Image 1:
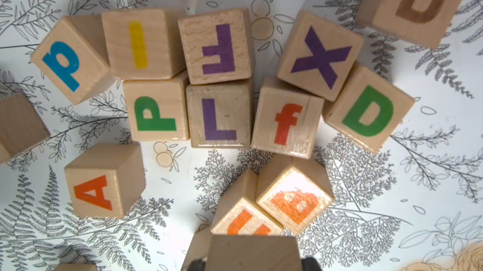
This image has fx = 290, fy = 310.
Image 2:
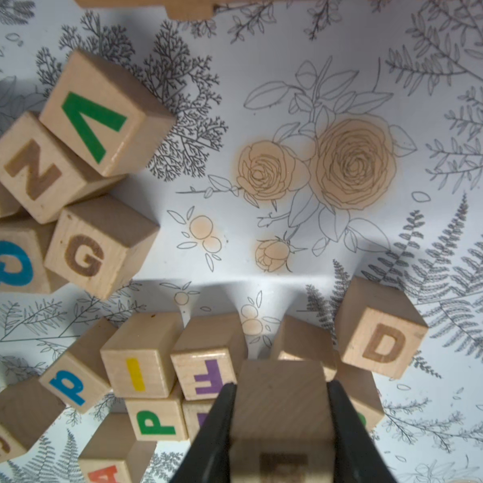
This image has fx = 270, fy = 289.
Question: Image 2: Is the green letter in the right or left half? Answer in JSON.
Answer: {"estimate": "left"}

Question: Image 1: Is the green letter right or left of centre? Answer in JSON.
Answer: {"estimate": "right"}

